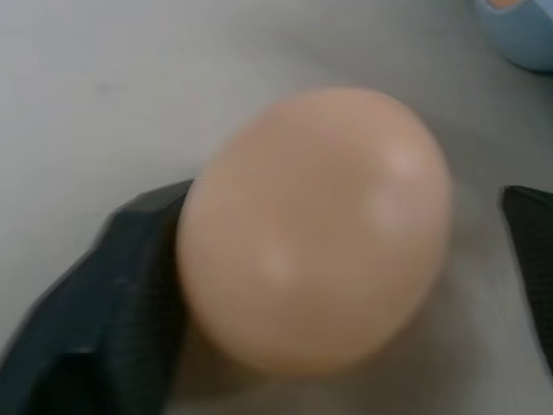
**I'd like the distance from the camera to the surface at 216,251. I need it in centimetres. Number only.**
7.2

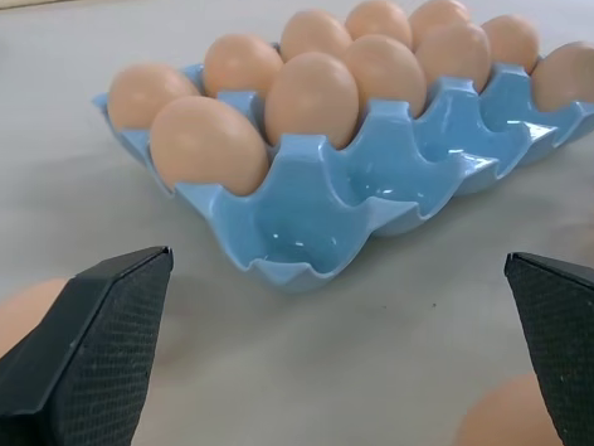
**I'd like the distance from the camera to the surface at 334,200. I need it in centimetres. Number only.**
17.7

